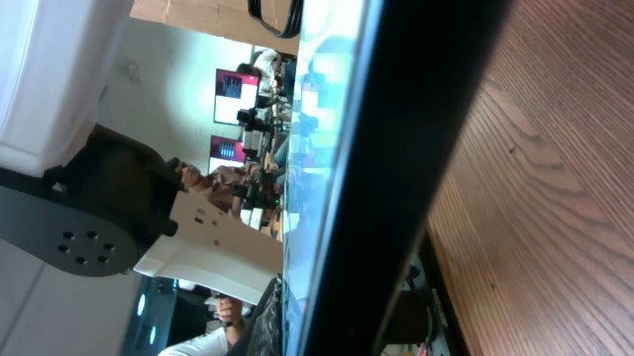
From the camera's viewpoint, is the spot at [474, 196] closer in than the spot at [100, 319]? (yes/no)
Yes.

What's the depth to the spot at [228, 177]?
Roughly 2.11 m.

Which of these two is further from the camera: the spot at [181, 77], the spot at [264, 99]?
The spot at [181, 77] is the farther one.

Quick one: depth of the spot at [22, 329]?
Approximately 3.06 m.

If I'm looking through this camera, how far away is the spot at [280, 47]?
The spot at [280, 47] sits about 0.71 m away.

dist the spot at [100, 319] to the spot at [474, 196]?
~4.28 m

Judging from the image, how far is the spot at [228, 177] from the spot at [22, 329]?
Roughly 2.84 m.

